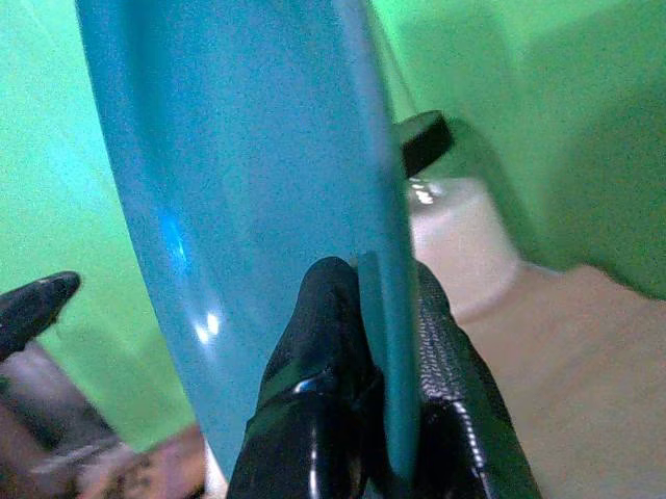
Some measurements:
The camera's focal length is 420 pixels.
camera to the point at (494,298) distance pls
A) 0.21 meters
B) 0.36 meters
B) 0.36 meters
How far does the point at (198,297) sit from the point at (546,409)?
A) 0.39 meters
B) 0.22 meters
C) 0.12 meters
B) 0.22 meters
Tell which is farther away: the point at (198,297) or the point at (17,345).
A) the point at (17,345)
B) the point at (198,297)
A) the point at (17,345)
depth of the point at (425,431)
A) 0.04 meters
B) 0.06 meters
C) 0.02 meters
B) 0.06 meters
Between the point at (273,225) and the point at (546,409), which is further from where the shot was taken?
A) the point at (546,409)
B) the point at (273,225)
A) the point at (546,409)
